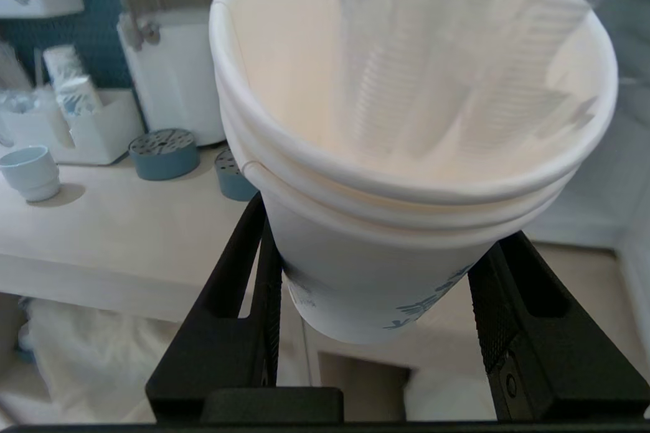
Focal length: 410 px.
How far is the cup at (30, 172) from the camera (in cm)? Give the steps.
Actual size ~ 9.5 cm
Edge pixels: (18, 149), (45, 199)
Size in pixels = sqrt((45 - 18)**2 + (199 - 149)**2) = 57 px
Depth = focal length * actual size / size in pixels = 410 * 9.5 / 57 = 68.3 cm
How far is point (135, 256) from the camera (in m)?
0.569
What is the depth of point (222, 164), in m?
0.674
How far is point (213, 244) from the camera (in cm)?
58.4
